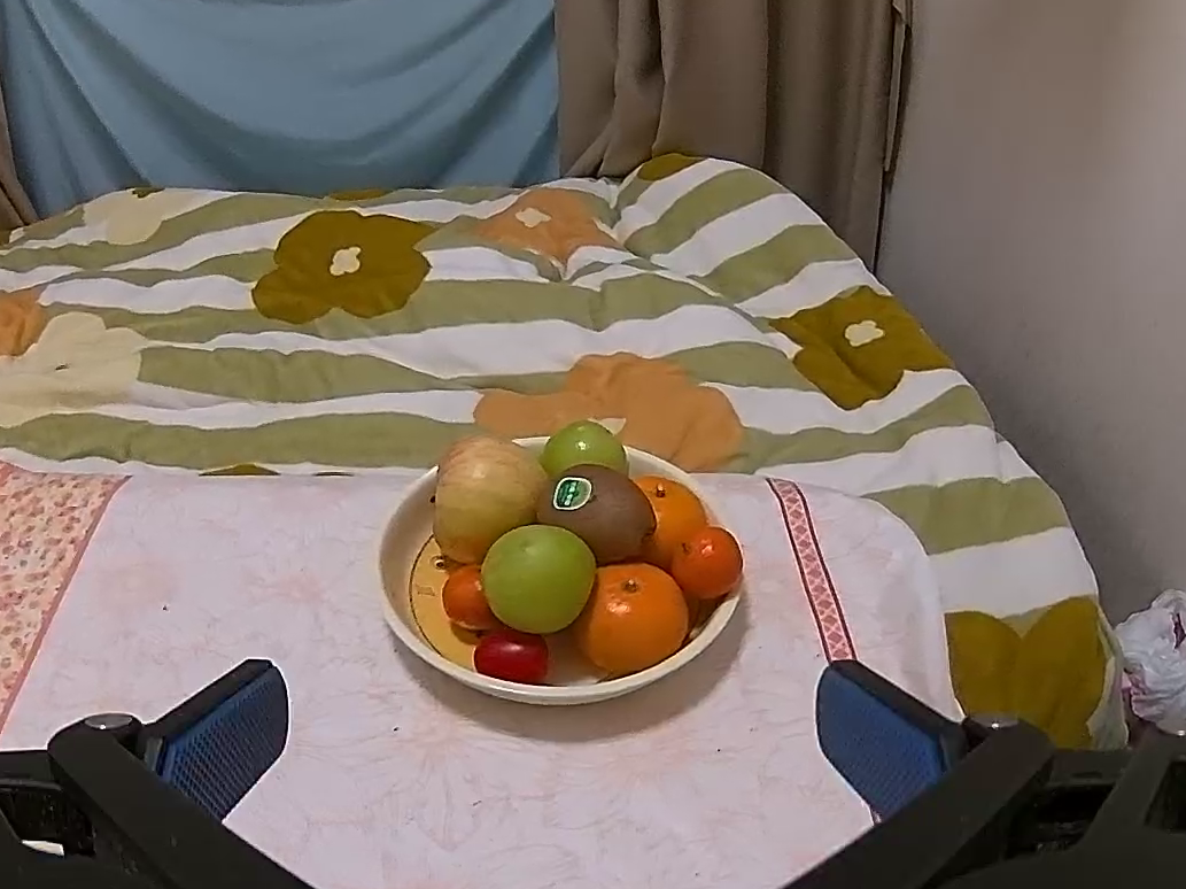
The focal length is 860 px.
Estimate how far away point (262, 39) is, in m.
1.451
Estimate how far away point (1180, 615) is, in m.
0.754
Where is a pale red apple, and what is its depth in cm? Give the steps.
Location: (485, 495)
Edge pixels: (434, 528), (531, 455)
Span in pixels = sqrt((531 - 434)^2 + (528 - 455)^2) = 121 px
Real span ≈ 6.6 cm
Depth = focal length * real span / span in pixels = 860 * 6.6 / 121 = 46.9 cm
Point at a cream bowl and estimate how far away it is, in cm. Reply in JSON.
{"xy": [408, 633], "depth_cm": 41.0}
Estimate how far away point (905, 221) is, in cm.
145.5
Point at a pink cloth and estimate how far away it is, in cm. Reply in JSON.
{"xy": [258, 587], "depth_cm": 48.0}
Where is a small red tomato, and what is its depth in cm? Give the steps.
Location: (511, 656)
Edge pixels: (474, 648), (549, 663)
Span in pixels = sqrt((549 - 474)^2 + (663 - 648)^2) = 76 px
Real span ≈ 3.8 cm
Depth = focal length * real span / span in pixels = 860 * 3.8 / 76 = 43.0 cm
